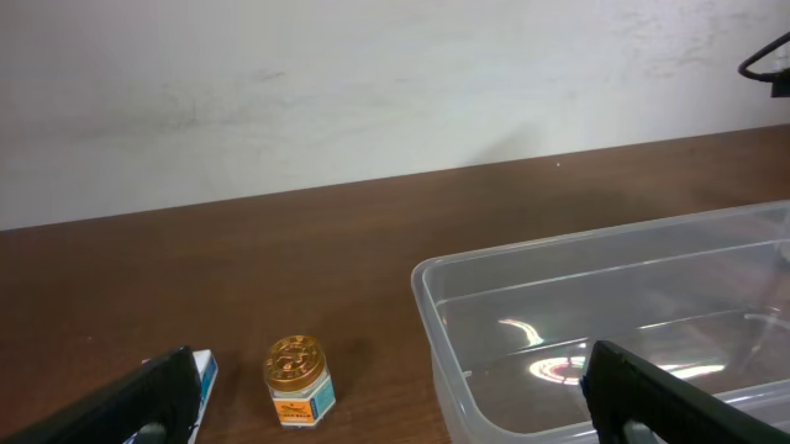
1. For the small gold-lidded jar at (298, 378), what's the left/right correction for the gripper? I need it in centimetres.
left by 6.0
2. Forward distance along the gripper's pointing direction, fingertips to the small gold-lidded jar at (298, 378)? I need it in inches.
4.2
